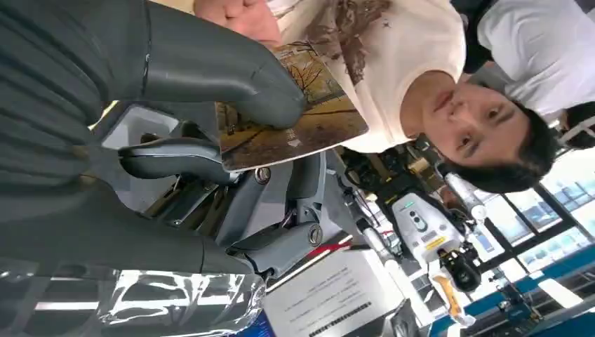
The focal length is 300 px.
How far into the scene is the spot at pixel (291,33), counting from the camera in inches? Roughly is fine. Leave out the unit.
=> 34
